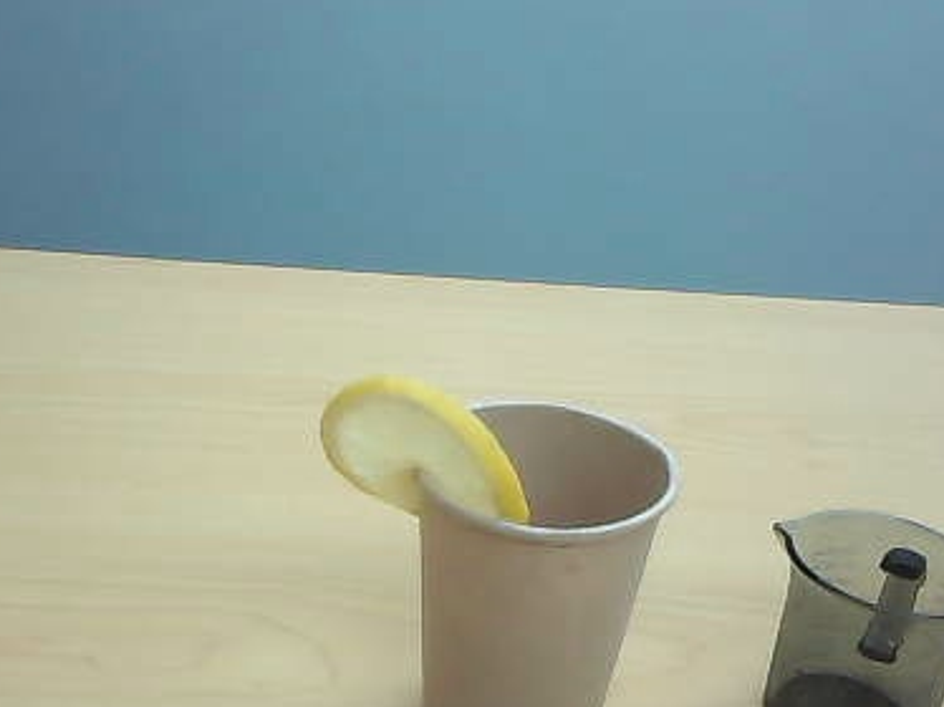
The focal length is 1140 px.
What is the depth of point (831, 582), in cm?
36.5
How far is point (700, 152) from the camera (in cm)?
69.8
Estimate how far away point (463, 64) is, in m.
0.671
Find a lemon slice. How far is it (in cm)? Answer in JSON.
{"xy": [389, 430], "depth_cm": 29.1}
